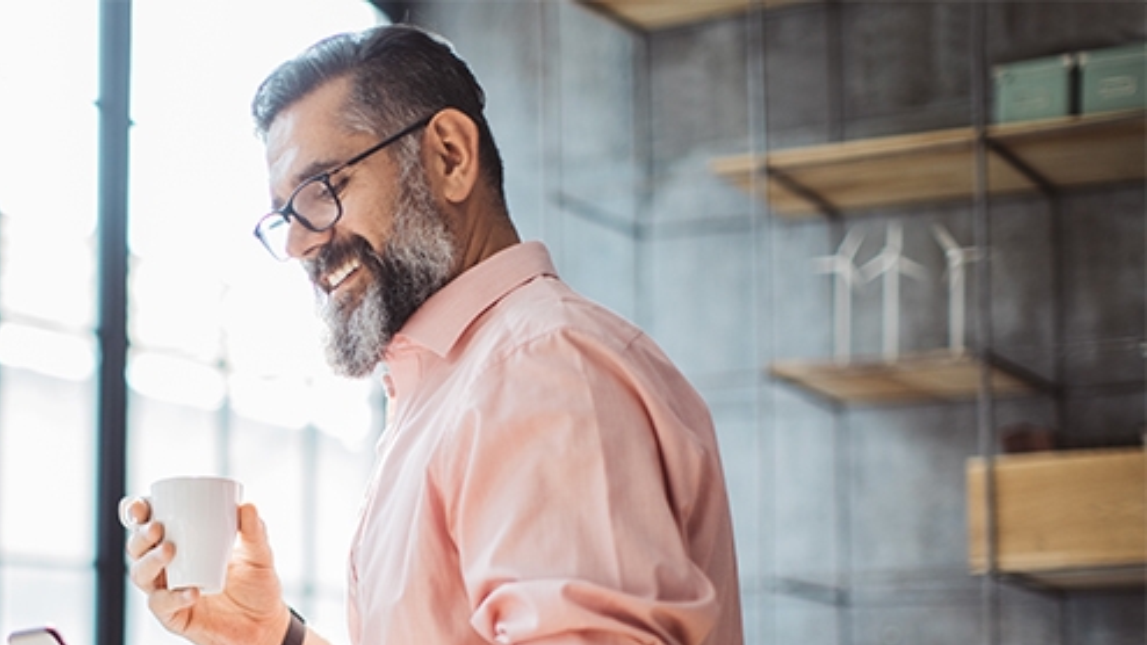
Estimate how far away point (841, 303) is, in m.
4.566
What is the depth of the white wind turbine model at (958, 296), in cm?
439.5
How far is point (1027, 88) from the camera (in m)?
4.078
